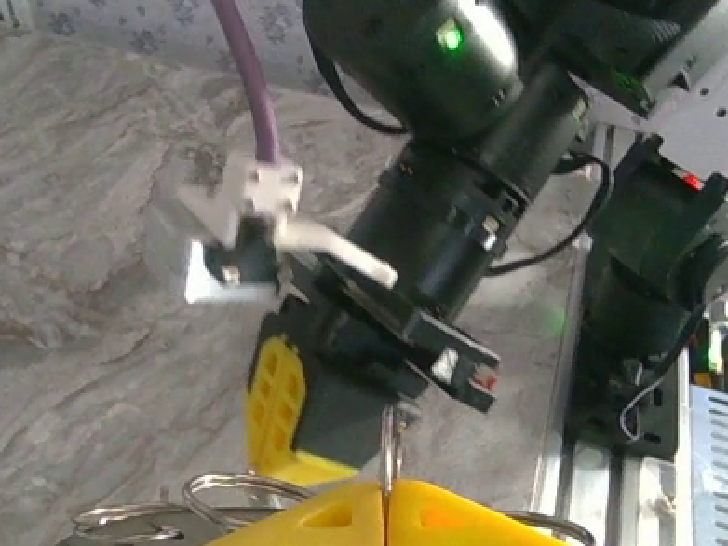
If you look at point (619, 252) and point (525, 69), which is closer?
point (525, 69)

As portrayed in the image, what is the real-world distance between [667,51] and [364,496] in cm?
22.3

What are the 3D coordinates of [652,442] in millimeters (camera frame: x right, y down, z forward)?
(178, 105, 451)

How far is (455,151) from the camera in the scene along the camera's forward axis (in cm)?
27.2

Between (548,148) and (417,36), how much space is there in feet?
0.29

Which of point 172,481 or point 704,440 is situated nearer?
point 172,481

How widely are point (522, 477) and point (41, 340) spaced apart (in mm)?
321

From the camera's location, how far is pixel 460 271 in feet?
0.93

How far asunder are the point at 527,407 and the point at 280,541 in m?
0.42

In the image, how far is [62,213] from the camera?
585 millimetres

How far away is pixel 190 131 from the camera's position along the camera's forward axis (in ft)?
2.25

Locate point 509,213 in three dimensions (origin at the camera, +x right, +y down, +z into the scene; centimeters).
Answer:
(5.7, -2.3, 28.5)

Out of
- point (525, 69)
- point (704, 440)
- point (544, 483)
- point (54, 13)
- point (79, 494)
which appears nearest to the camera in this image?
point (525, 69)

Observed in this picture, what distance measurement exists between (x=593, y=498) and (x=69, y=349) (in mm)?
341

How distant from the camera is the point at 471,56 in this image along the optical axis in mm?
227

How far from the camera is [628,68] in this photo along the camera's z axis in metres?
0.25

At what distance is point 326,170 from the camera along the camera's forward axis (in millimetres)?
656

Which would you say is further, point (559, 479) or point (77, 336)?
point (77, 336)

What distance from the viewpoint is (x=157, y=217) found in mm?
254

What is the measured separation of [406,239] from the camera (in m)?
0.28

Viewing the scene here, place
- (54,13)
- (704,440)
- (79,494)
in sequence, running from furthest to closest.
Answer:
1. (54,13)
2. (704,440)
3. (79,494)

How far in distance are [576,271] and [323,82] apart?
1.333 ft

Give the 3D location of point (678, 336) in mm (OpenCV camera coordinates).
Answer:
(207, 41, 477)
